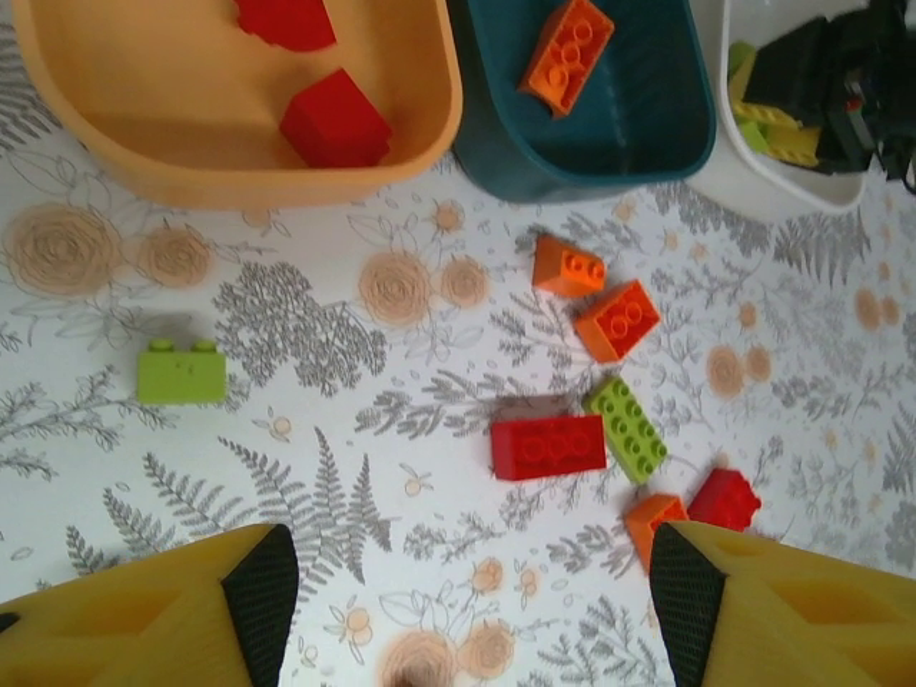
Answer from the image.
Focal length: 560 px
1. On the screen, to get to the green lego at pixel (173,378), which vertical direction does the orange lego at pixel (577,32) need to take?
Down
2. If only the gripper can move, must it move right to line up with the red lego at pixel (533,450)?
Yes
3. The red lego at pixel (533,450) is fixed in place; which horizontal direction should the green lego at pixel (173,378) be shifted to reach it?
Right
4. For the green lego at pixel (173,378) to reach the orange lego at pixel (577,32), which depth direction relative to the camera is needed: farther or closer?
Farther
5. in the frame, does the orange lego at pixel (577,32) sit left or right of the green lego at pixel (173,378)?
Right
6. In the image, to move the red lego at pixel (533,450) to the orange lego at pixel (577,32), is the direction down or up?
Up
